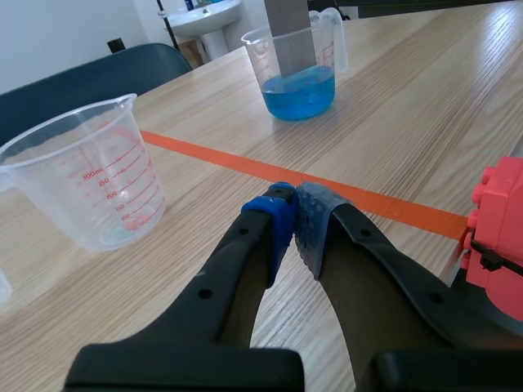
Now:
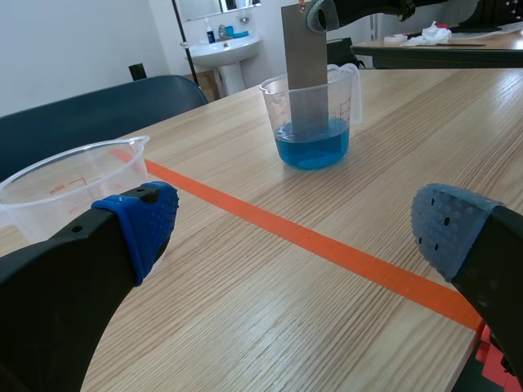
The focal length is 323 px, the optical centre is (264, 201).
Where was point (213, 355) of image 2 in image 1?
hidden
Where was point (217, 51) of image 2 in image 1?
[197, 18]
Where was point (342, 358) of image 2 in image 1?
hidden
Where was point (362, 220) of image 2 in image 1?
[351, 159]
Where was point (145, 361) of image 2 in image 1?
[156, 299]
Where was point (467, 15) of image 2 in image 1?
out of view
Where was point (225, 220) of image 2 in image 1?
[220, 173]
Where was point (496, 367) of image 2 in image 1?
[477, 269]
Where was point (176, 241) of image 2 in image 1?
[174, 197]
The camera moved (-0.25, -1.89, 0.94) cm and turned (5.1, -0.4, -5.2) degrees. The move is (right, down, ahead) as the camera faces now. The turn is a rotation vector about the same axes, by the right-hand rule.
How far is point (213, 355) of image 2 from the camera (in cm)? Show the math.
Match in image 1: hidden, so can't triangulate
Depth by eye ≈ 17.0 cm
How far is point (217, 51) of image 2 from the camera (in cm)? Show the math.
Match in image 1: (197, 18)
Lens distortion: small
Corrected for the turn = (197, 18) rotated by (-5.1, 0.4, 5.2) degrees = (217, 50)
Parallax in y = 50 - 51 = -1 px, too small to triangulate
Depth by eye ≈ 219.2 cm
